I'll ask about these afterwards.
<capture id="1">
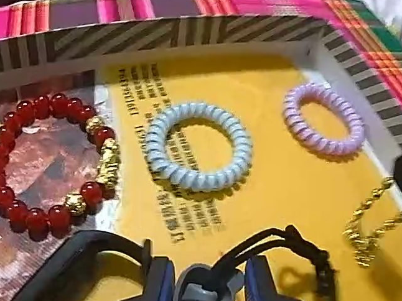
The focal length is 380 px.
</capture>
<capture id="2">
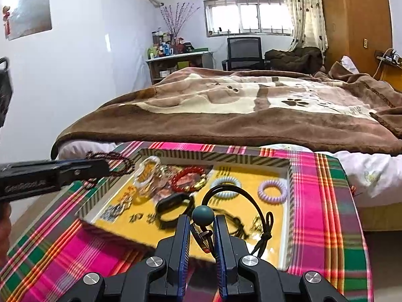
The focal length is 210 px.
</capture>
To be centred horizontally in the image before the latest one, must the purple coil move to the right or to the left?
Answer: Left
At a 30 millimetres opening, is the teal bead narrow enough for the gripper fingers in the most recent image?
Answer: Yes
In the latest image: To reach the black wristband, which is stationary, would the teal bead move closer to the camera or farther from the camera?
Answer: Farther
